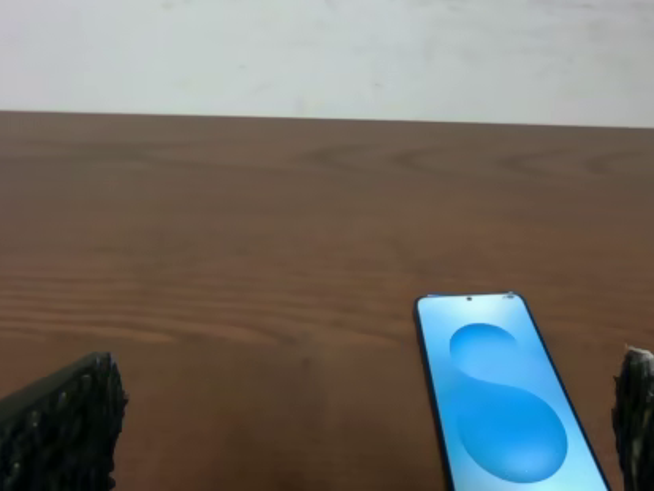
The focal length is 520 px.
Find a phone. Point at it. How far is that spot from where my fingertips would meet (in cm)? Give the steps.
Where the fingertips would meet: at (374, 388), depth ≈ 9.5 cm
Phone: at (513, 444), depth ≈ 25.7 cm
Ahead = object depth - fingertip depth = 25.7 - 9.5 = 16.2 cm
Right of the fingertips ≈ 6.8 cm
Down from the fingertips ≈ 8.5 cm
Straight-line distance = √(ahead² + right² + down²) = √(16.2² + 6.8² + 8.5²) = 19.5 cm
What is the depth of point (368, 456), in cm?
25.5
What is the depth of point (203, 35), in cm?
53.7
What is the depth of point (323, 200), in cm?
45.3
